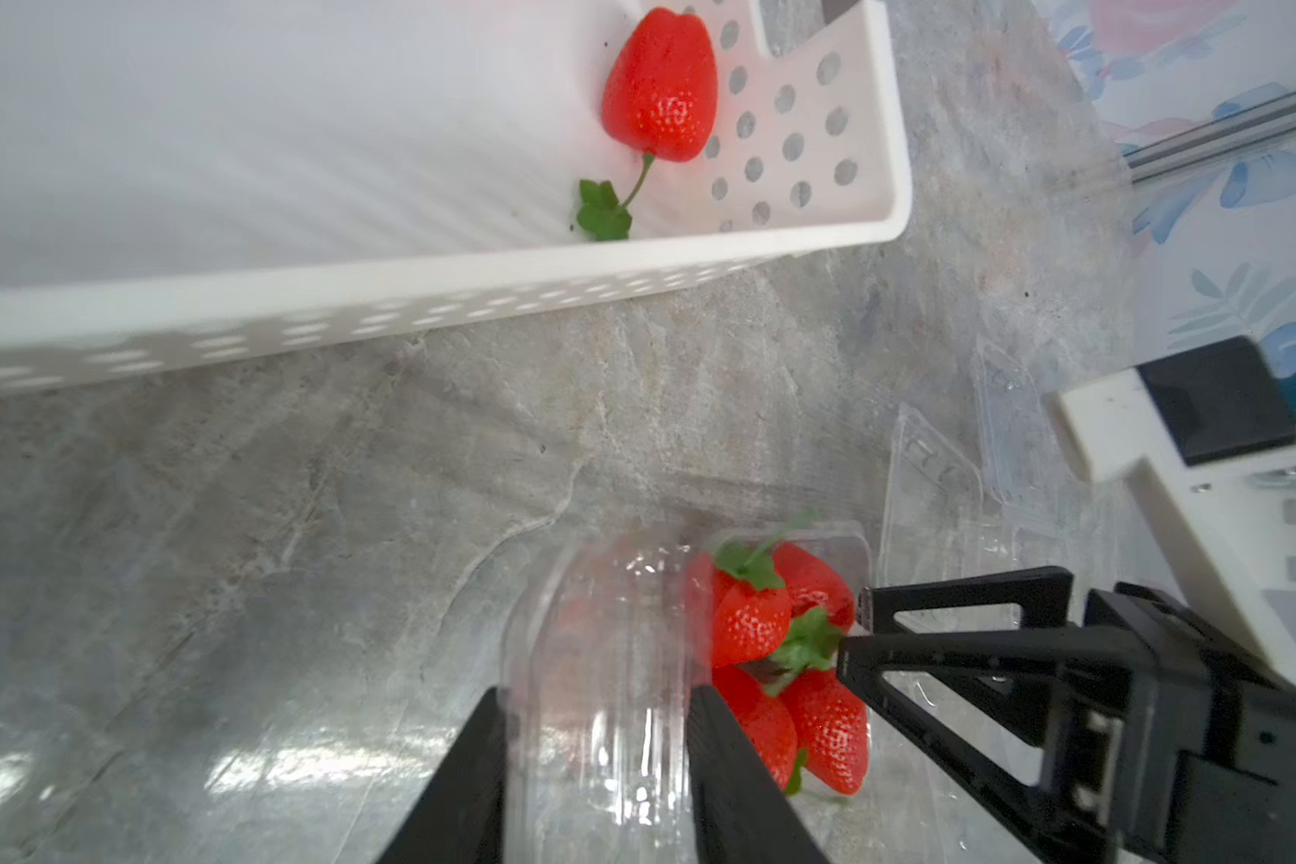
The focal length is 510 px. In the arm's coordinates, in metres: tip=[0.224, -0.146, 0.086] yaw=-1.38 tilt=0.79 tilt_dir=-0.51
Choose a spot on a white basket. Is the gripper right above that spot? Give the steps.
White basket: at (226, 154)
Where the gripper would land: (470, 614)
Offset right in the image: about -0.067 m
Offset up in the image: about 0.116 m
Image right, in the arm's axes = (cos(yaw), sin(yaw)) = (cos(-1.38), sin(-1.38)) = (0.190, -0.982)
Image up, in the arm's axes = (-sin(yaw), cos(yaw)) = (0.982, 0.190)
Move = offset right * image right + offset up * image up = -0.067 * (0.190, -0.982) + 0.116 * (0.982, 0.190) = (0.101, 0.088) m
Goal = tip + move = (0.224, -0.146) + (0.101, 0.088) = (0.325, -0.058) m
Length of the move = sqrt(0.101^2 + 0.088^2) = 0.134 m
Lined up (within 0.02 m)? 0.134 >= 0.02, so no
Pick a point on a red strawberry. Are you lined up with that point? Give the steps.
Red strawberry: at (830, 713)
Where the gripper would land: (470, 614)
Offset right in the image: about 0.129 m
Offset up in the image: about -0.044 m
Image right, in the arm's axes = (cos(yaw), sin(yaw)) = (cos(-1.38), sin(-1.38)) = (0.190, -0.982)
Image up, in the arm's axes = (-sin(yaw), cos(yaw)) = (0.982, 0.190)
Move = offset right * image right + offset up * image up = 0.129 * (0.190, -0.982) + (-0.044) * (0.982, 0.190) = (-0.019, -0.135) m
Goal = tip + move = (0.224, -0.146) + (-0.019, -0.135) = (0.205, -0.281) m
Length of the move = sqrt((-0.019)^2 + (-0.135)^2) = 0.136 m
Lined up (within 0.02 m)? 0.136 >= 0.02, so no
